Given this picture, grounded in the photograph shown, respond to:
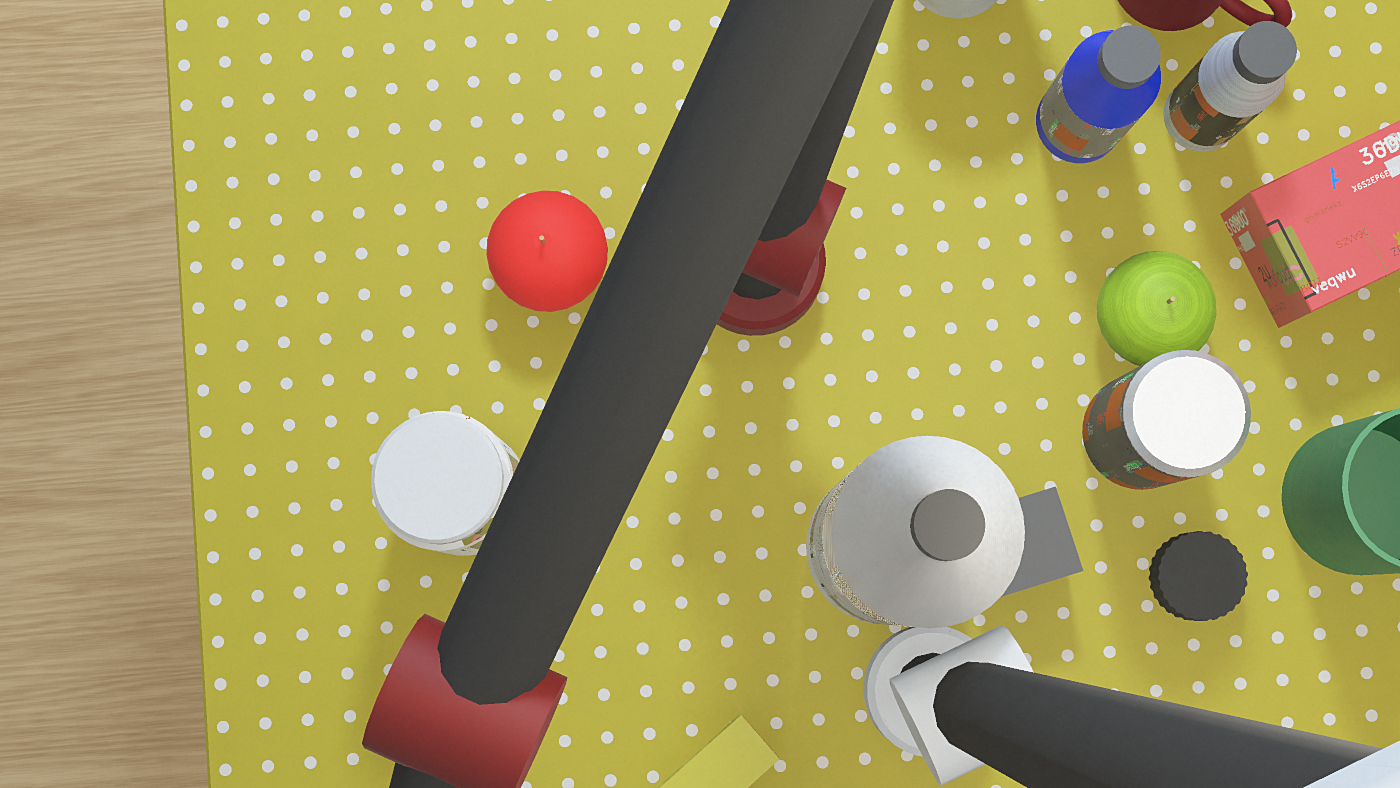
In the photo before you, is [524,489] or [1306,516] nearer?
[524,489]

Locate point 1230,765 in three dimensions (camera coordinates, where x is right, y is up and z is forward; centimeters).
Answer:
(11.5, -8.0, 44.0)

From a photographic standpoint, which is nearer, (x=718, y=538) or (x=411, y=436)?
(x=411, y=436)

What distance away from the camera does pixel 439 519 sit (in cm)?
103.2

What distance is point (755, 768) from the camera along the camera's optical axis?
1129 millimetres

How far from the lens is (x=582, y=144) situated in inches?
46.74

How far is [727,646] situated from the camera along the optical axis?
1157 millimetres

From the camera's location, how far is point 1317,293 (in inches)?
43.77

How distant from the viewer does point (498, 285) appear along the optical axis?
3.745 feet

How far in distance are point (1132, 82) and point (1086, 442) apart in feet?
0.716

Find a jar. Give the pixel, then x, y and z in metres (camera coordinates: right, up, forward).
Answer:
[441, 481], at (-0.131, -0.044, 1.034)

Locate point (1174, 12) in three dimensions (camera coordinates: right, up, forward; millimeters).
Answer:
(270, 217, 1159)

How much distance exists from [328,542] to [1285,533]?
1.794ft

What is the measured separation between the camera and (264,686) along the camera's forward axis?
3.788 feet

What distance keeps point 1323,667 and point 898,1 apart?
455mm

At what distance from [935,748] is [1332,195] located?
405 mm

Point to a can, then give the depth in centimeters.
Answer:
(1167, 421), 104.8 centimeters

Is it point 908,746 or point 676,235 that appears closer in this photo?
point 676,235

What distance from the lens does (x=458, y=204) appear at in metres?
1.183
